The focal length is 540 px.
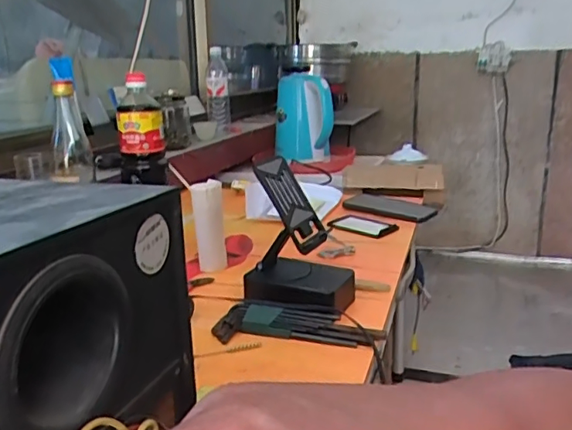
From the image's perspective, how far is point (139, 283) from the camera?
24.3 centimetres

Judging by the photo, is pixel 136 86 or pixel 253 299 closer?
pixel 253 299

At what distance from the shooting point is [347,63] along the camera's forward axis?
2.064 meters

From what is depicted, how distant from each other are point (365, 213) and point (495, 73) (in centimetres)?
95.2

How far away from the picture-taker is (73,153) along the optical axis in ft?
2.641

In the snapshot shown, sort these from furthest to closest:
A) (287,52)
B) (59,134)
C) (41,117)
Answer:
(287,52)
(41,117)
(59,134)

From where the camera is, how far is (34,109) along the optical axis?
46.52 inches

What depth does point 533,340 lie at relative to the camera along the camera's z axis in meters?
1.633

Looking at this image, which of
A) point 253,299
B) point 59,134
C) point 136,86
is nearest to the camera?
point 253,299

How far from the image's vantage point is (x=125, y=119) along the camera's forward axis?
0.879m

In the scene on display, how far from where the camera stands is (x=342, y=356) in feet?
1.792

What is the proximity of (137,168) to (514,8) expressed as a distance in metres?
0.985

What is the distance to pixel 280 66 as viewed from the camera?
209.8 centimetres

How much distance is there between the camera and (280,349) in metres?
0.559

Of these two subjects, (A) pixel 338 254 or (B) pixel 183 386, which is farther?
(A) pixel 338 254

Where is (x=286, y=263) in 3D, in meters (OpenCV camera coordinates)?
(0.000, 0.060, 0.672)

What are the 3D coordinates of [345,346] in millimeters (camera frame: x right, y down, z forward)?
(62, 137, 560)

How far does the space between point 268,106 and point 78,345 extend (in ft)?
5.001

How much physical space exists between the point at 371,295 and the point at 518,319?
1201 millimetres

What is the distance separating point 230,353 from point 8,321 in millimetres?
399

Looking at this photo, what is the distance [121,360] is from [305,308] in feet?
1.223

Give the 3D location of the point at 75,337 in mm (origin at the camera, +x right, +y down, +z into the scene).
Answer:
(-90, 52, 231)

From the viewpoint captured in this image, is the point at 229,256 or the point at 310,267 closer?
the point at 310,267
